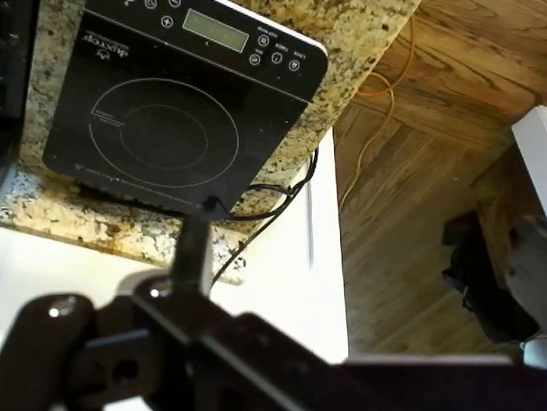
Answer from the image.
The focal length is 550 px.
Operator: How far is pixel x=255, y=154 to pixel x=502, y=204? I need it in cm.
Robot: Just about 169.5 cm.
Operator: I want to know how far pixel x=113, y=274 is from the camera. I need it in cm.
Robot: 89.7 cm.
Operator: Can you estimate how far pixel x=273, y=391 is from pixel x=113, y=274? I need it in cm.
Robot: It's about 86.0 cm.
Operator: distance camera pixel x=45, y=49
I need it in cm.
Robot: Around 73.0 cm.
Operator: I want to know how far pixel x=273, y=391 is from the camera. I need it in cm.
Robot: The depth is 8.2 cm.
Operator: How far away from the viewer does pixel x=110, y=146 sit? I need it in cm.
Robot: Depth: 78.4 cm.
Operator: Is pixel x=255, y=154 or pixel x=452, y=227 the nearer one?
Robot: Pixel x=255, y=154 is closest.
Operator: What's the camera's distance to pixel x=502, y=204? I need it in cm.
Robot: Estimated at 221.0 cm.
